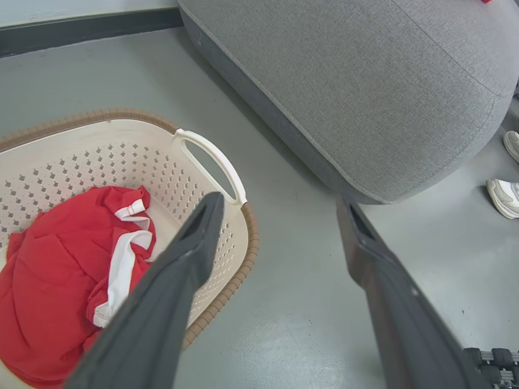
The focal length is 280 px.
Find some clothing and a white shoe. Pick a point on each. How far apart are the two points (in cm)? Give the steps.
Clothing: pixel (79, 255), depth ≈ 30.6 cm
White shoe: pixel (512, 195), depth ≈ 81.1 cm
Difference in the image plane ≈ 91.9 cm
Depth difference = 81.1 − 30.6 = 50.5 cm
Straight-line distance = √(difference in the image plane² + depth difference²) = √(91.9² + 50.5²) = 104.9 cm
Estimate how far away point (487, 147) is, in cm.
105.2
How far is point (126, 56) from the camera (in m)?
0.513
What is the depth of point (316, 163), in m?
0.483
